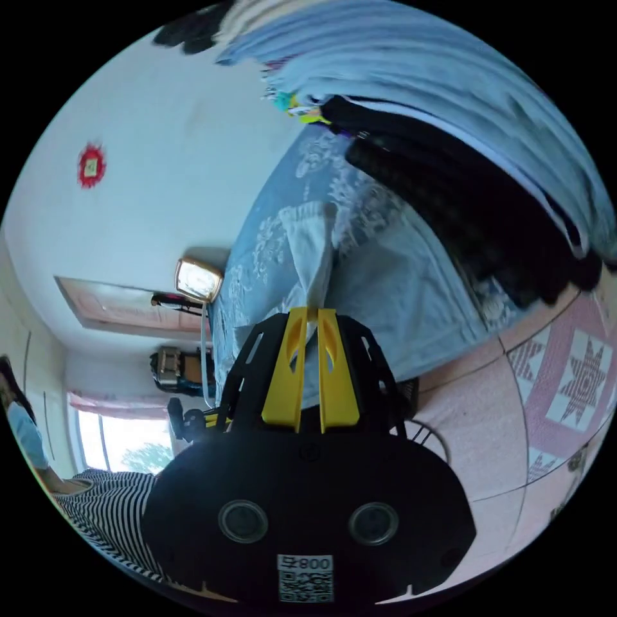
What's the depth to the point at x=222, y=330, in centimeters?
Looks like 125.3 cm.
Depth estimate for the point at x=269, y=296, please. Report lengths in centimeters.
68.1 cm or so.
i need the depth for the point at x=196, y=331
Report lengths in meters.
That's 2.533 m.
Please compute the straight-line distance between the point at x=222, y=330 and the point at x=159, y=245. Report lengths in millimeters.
That's roughly 860 mm.
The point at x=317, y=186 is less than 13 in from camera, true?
no
